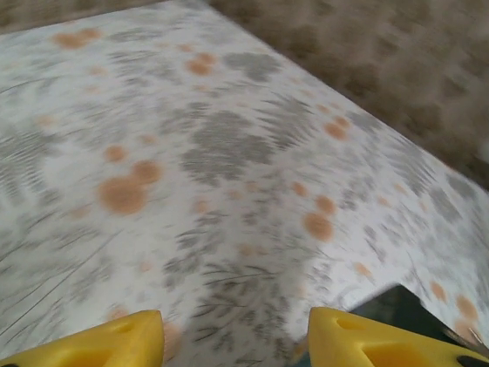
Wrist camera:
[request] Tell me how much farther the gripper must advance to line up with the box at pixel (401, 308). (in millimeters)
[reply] 75 millimeters.
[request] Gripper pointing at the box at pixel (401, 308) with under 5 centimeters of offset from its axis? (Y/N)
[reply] N.
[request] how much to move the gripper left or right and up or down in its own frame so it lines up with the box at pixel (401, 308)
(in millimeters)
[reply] 95 millimeters to the right / 66 millimeters down.
